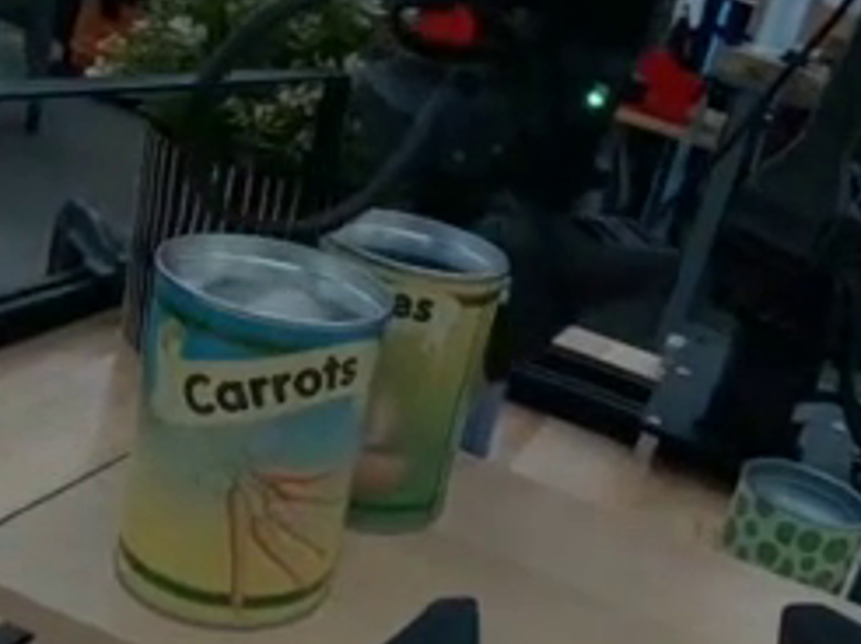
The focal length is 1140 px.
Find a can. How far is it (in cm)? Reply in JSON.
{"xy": [264, 337], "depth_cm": 29.9}
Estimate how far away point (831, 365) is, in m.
0.657
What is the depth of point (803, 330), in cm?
63.3
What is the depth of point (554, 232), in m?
0.457
